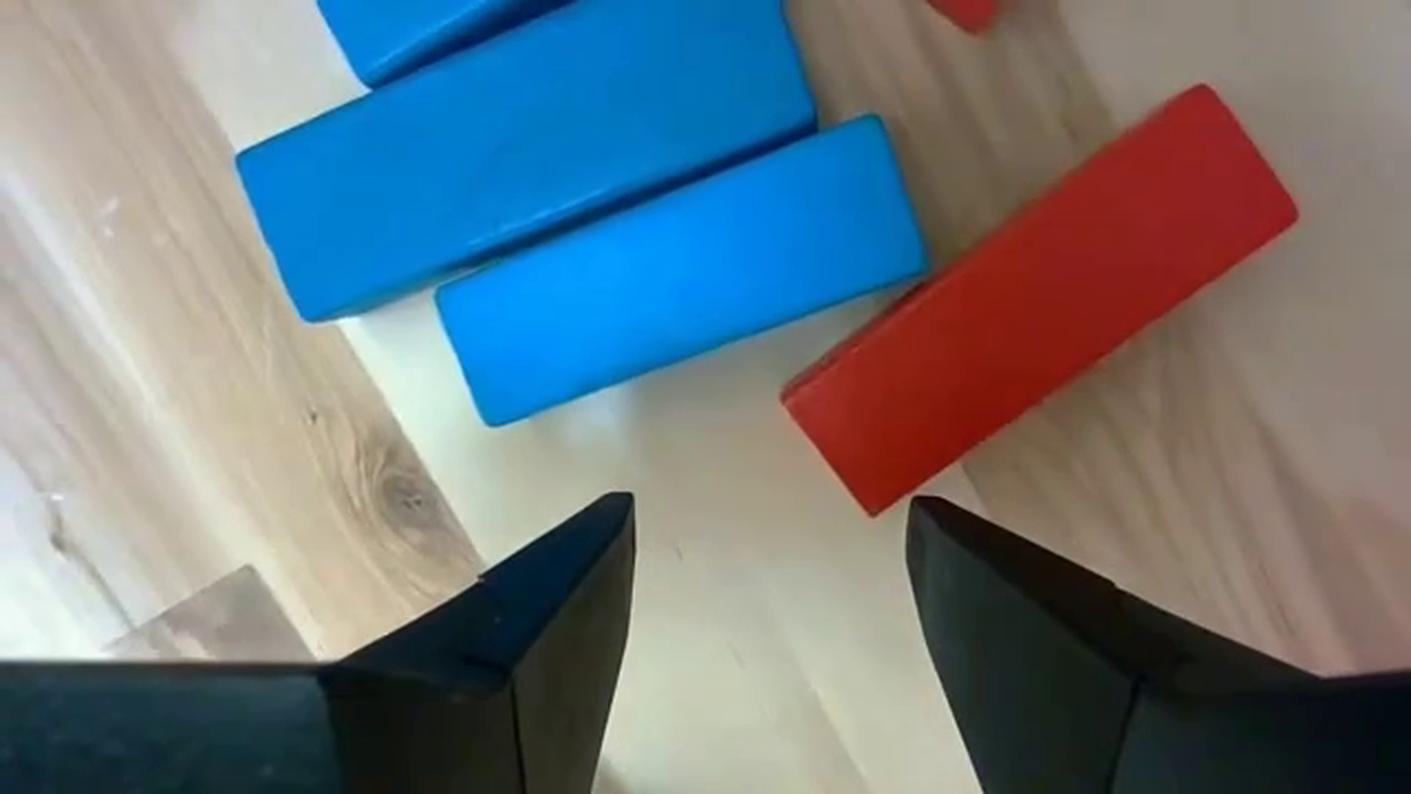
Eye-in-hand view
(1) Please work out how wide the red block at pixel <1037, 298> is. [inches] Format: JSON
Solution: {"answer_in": 1.0}
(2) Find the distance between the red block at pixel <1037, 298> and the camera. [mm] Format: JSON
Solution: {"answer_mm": 103}
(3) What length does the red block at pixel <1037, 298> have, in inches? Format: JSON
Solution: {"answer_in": 2.9}
